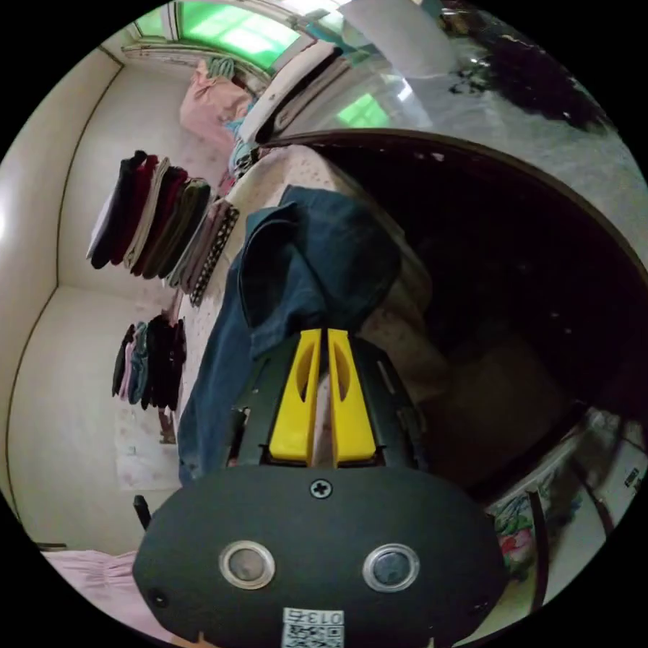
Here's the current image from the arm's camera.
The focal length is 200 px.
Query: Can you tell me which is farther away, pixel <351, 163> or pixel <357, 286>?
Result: Farther: pixel <351, 163>
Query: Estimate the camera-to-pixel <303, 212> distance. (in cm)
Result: It's about 22.8 centimeters away.
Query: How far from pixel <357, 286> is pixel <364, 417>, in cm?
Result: It comes to 12.4 centimeters.
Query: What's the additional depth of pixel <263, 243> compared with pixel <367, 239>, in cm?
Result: Roughly 4.2 centimeters.
